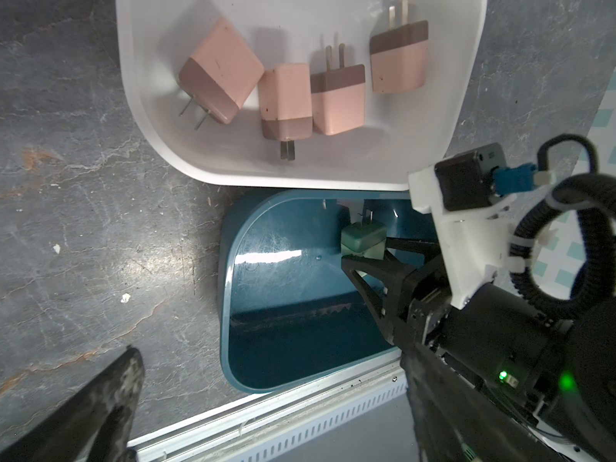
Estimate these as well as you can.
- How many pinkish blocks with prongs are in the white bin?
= Four
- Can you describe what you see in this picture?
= A black robot gripper reaches into a blue bin at a small green plug-like block, next to a white bin holding pinkish plug-like blocks with prongs, on a worn grey surface.
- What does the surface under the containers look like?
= Grey, worn and cracked
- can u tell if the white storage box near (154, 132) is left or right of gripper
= left
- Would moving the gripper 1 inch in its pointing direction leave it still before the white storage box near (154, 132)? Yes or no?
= yes
